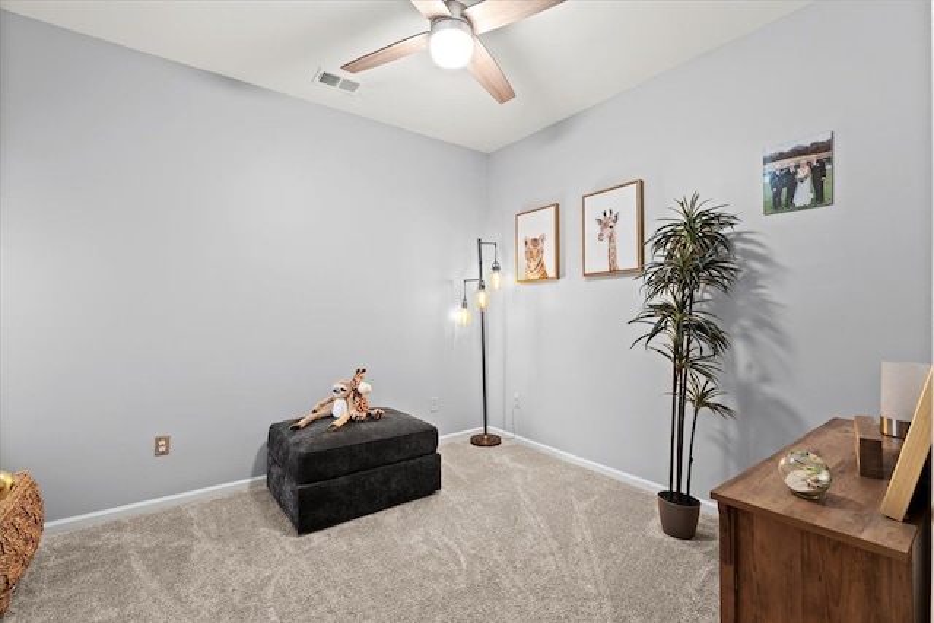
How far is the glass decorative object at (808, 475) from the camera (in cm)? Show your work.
Edges: (778, 472), (831, 472)
Physical size: about 14.2 cm
Apparent size = 831 - 778 = 53 px
Focal length: about 440 px
Depth = focal length * physical size / apparent size = 440 * 14.2 / 53 = 117.9 cm
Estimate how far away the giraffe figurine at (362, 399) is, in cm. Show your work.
Edges: (363, 367), (365, 420)
Physical size: about 35.7 cm
Apparent size = sqrt((365 - 363)^2 + (420 - 367)^2) = 53 px
Depth = focal length * physical size / apparent size = 440 * 35.7 / 53 = 296.4 cm
